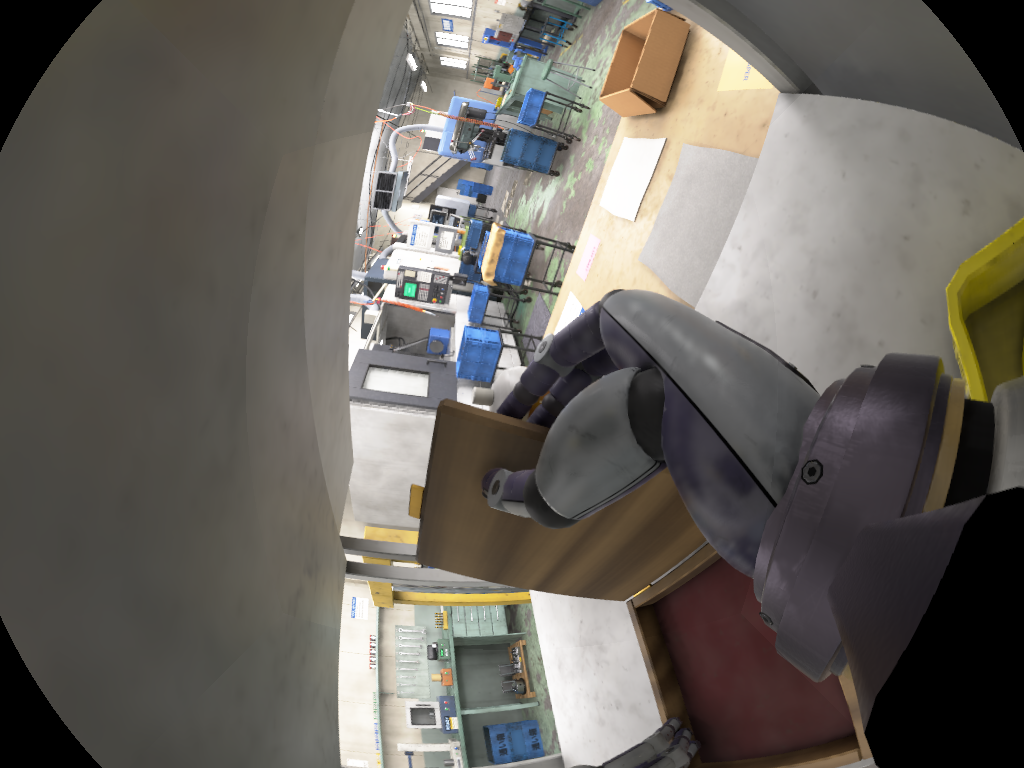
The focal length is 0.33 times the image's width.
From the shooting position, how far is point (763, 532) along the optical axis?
0.142 feet

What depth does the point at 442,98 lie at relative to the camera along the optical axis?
1087.8 centimetres

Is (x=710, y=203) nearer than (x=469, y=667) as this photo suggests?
Yes

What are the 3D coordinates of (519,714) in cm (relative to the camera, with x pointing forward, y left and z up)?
(245.9, -8.2, -363.2)

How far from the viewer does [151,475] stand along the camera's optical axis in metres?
0.08

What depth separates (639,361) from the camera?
0.09 metres

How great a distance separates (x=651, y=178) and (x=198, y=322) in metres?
0.81

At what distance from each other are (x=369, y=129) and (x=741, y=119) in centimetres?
59.6

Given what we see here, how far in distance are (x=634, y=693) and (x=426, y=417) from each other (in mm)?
2709

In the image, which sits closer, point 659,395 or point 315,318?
point 659,395

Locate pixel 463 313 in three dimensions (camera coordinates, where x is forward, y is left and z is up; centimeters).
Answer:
(455.7, 66.7, 96.9)

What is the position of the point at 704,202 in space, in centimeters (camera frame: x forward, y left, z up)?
(46.2, -33.3, 31.4)

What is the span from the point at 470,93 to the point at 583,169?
13.32 metres

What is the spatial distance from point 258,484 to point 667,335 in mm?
263

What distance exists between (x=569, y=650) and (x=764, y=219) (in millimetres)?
620

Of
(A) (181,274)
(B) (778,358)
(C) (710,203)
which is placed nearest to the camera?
(B) (778,358)

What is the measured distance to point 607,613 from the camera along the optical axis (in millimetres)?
360

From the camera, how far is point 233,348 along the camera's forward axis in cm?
14.6

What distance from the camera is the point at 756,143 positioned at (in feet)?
1.10

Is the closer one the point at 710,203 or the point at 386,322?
the point at 710,203

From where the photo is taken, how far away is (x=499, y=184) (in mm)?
8587

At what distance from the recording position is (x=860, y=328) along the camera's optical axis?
0.14m

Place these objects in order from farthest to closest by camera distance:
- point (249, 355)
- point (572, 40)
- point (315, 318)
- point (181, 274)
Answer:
point (572, 40) → point (315, 318) → point (249, 355) → point (181, 274)
